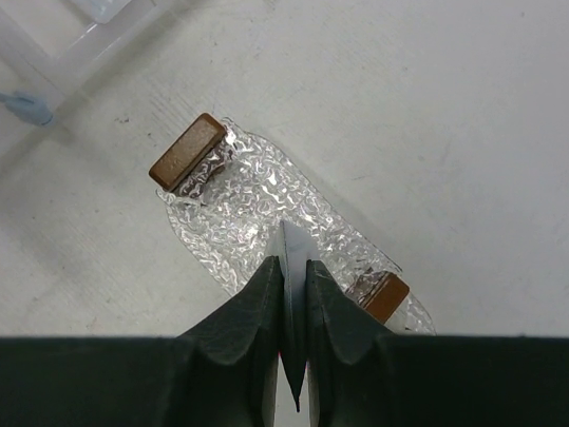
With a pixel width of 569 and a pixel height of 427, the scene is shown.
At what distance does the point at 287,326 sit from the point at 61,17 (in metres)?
0.382

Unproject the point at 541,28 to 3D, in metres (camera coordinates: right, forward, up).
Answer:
(0.249, 0.390, 0.179)

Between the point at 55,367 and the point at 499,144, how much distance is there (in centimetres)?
41.6

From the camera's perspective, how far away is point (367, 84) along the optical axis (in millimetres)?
380

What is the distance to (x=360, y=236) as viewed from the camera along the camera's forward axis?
359 millimetres

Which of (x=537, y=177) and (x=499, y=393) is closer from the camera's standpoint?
(x=499, y=393)

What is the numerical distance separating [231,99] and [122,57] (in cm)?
10.4

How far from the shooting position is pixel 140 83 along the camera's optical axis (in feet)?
1.226

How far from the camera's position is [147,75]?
1.228 ft

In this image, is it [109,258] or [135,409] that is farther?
[109,258]

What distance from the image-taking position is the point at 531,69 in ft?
1.267

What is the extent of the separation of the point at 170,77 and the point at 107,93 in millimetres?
57

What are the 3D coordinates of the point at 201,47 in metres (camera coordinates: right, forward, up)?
(-0.075, 0.378, 0.150)

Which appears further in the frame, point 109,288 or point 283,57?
point 283,57

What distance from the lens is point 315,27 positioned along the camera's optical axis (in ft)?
1.257

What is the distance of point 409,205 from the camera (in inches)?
14.60

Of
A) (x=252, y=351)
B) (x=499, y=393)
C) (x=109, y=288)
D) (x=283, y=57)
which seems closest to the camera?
(x=499, y=393)

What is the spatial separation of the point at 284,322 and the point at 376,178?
0.272 metres

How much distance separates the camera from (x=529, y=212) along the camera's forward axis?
373 millimetres

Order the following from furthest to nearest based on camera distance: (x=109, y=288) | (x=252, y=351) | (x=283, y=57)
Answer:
(x=283, y=57), (x=109, y=288), (x=252, y=351)

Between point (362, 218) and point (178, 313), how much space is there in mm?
179

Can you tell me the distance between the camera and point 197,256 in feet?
1.181

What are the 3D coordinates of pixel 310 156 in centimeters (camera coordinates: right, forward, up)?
(2.4, 37.2, 5.1)
